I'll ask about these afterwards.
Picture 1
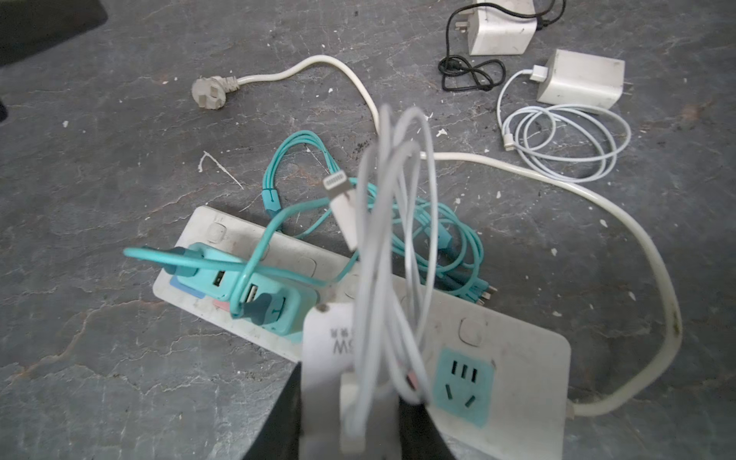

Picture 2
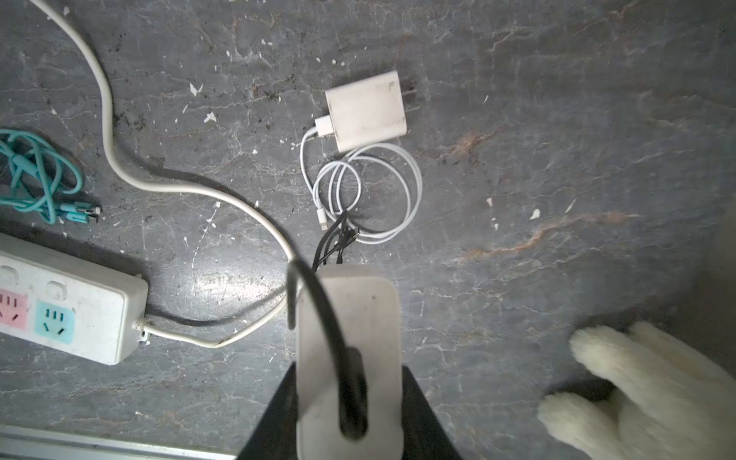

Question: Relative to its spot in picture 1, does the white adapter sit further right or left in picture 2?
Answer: left

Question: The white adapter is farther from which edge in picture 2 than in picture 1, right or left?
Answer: right

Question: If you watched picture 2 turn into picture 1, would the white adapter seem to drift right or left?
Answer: right

